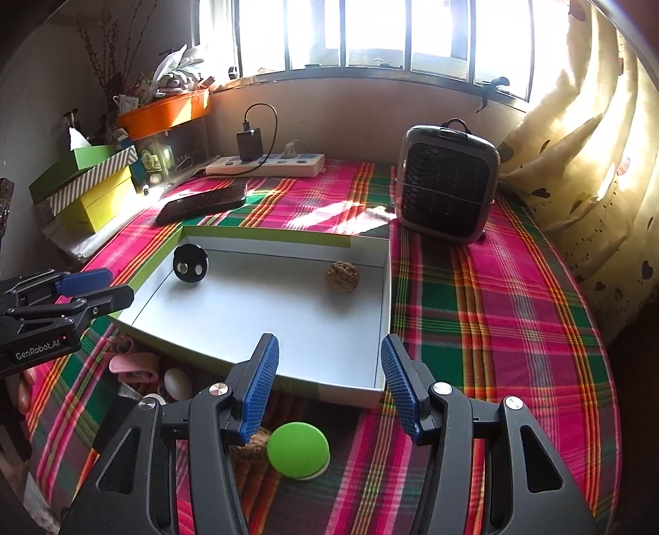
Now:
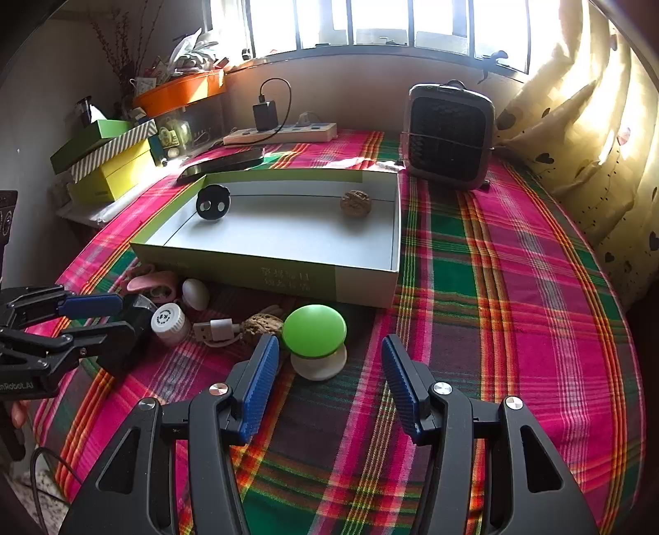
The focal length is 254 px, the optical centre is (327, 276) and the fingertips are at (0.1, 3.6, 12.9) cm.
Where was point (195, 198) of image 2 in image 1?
[172, 256]
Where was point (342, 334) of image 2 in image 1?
[325, 455]
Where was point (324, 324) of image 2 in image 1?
[308, 445]
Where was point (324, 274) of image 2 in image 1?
[307, 387]
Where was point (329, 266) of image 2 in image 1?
[312, 383]
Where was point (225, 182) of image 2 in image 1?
[203, 236]
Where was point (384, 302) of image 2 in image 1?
[368, 404]
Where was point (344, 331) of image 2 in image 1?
[326, 452]
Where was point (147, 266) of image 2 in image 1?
[126, 339]
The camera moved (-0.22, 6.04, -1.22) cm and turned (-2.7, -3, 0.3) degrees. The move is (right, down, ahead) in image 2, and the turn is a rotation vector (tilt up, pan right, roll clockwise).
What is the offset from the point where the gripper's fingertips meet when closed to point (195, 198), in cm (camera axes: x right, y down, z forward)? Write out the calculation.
Match in image 1: (172, 256)
Lens distortion: too large to triangulate
Depth by eye ≈ 27.7 cm
Right of the camera ≈ -16.5 cm
Down from the camera ≈ -9.8 cm
Offset = (right, down, depth) − fingertips = (-16.5, -9.8, 27.7) − (0.1, 3.6, 12.9) = (-16.6, -13.4, 14.8) cm
Between the fingers? no
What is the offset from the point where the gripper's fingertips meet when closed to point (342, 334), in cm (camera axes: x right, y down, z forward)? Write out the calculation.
Match in image 1: (325, 455)
Lens distortion: too large to triangulate
Depth by eye ≈ 12.5 cm
Right of the camera = (x − centre x) × depth / focal length = (342 − 327) × 12.5 / 254 = 0.7 cm
Down from the camera = (y − centre y) × depth / focal length = (334 − 276) × 12.5 / 254 = 2.9 cm
Offset = (right, down, depth) − fingertips = (0.7, 2.9, 12.5) − (0.1, 3.6, 12.9) = (0.6, -0.7, -0.4) cm
Between the fingers? yes
